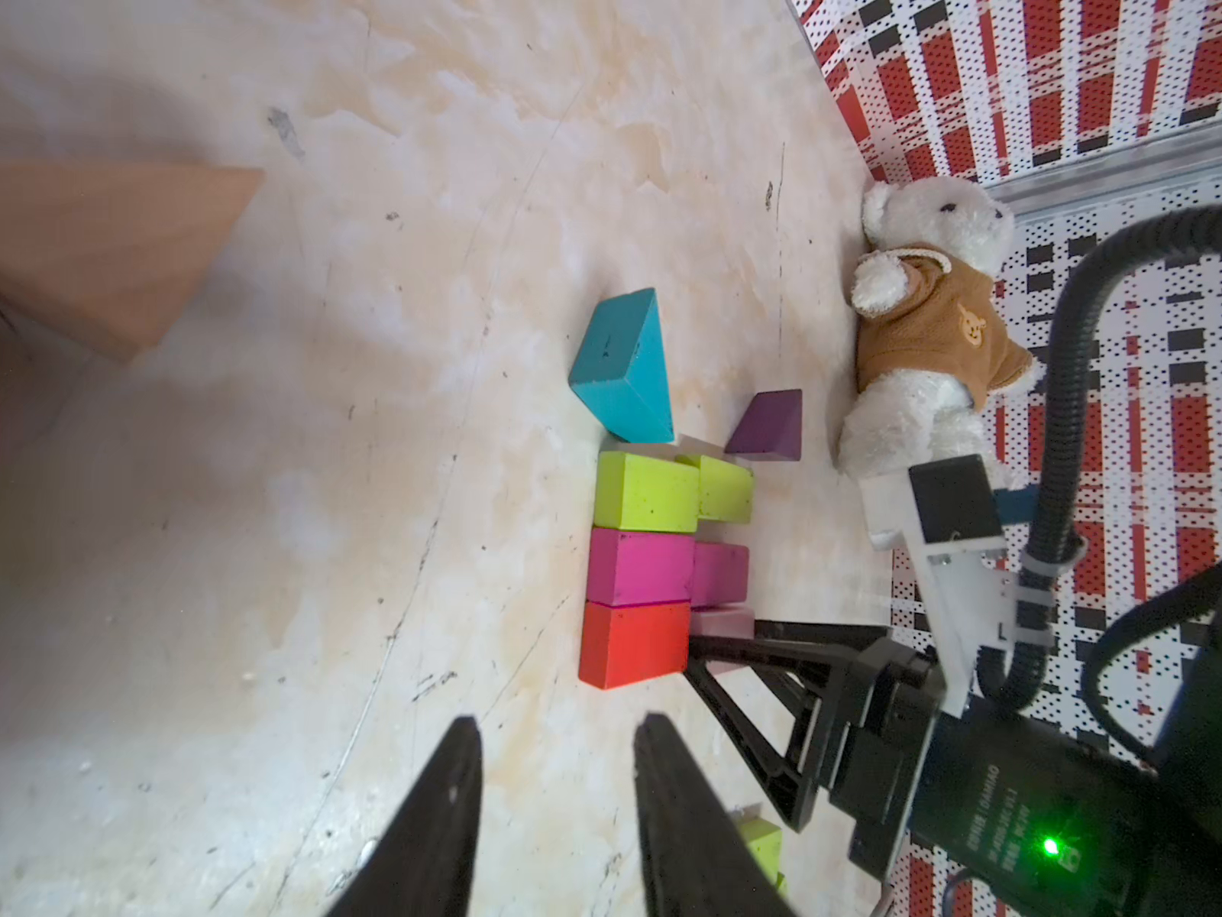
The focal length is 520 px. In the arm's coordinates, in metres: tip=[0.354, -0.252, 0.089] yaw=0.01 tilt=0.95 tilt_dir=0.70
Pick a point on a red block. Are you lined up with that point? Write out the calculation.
Red block: pixel (637, 641)
Spot straight below the gripper: (363, 659)
Offset right in the image ~ 0.111 m
Offset up in the image ~ -0.014 m, ignoring height (the point only appears above the landing spot because of the viewpoint)
Image right, in the arm's axes = (cos(yaw), sin(yaw)) = (cos(0.01), sin(0.01)) = (1.000, 0.010)
Image up, in the arm's axes = (-sin(yaw), cos(yaw)) = (-0.010, 1.000)
Move = offset right * image right + offset up * image up = 0.111 * (1.000, 0.010) + (-0.014) * (-0.010, 1.000) = (0.111, -0.013) m
New position = tip + move = (0.354, -0.252) + (0.111, -0.013) = (0.465, -0.265) m
Length of the move = sqrt(0.111**2 + (-0.013)**2) = 0.112 m
Lined up (within 0.02 m)? 0.112 >= 0.02, so no
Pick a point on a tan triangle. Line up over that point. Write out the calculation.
Tan triangle: pixel (92, 243)
Spot straight below the gripper: (363, 659)
Offset right in the image ~ -0.063 m
Offset up in the image ~ 0.082 m
Image right, in the arm's axes = (cos(yaw), sin(yaw)) = (cos(0.01), sin(0.01)) = (1.000, 0.010)
Image up, in the arm's axes = (-sin(yaw), cos(yaw)) = (-0.010, 1.000)
Move = offset right * image right + offset up * image up = -0.063 * (1.000, 0.010) + 0.082 * (-0.010, 1.000) = (-0.064, 0.081) m
New position = tip + move = (0.354, -0.252) + (-0.064, 0.081) = (0.290, -0.171) m
Length of the move = sqrt((-0.064)**2 + 0.081**2) = 0.103 m
Already lined up (within 0.02 m)? 0.103 >= 0.02, so no
